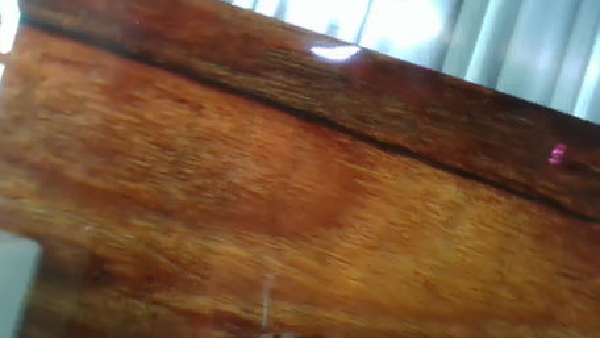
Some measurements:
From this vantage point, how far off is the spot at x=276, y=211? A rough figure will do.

Roughly 43 cm from the viewpoint.

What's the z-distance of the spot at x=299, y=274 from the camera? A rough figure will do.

Its depth is about 42 cm.

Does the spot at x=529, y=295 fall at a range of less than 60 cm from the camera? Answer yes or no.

yes

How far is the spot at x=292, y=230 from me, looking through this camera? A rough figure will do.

43 cm, roughly.

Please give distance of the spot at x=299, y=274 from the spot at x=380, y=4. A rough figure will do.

I get 20 cm.

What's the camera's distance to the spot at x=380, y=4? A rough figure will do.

Close to 43 cm.

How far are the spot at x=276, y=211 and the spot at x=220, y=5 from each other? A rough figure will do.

Close to 15 cm.

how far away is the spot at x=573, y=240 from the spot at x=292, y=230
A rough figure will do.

Close to 20 cm.

